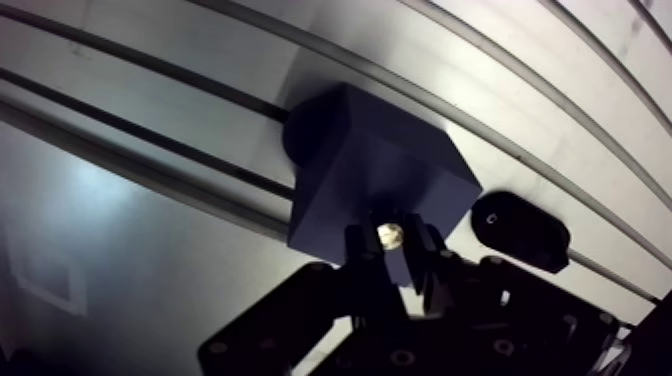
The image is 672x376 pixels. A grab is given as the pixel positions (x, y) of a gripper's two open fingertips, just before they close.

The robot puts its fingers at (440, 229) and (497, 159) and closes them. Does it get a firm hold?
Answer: No

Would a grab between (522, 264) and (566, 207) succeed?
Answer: Yes

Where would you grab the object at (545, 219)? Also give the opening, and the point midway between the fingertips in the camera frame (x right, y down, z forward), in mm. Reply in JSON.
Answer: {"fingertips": [[503, 265], [552, 190]], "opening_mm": 75, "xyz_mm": [160, 30, 267]}

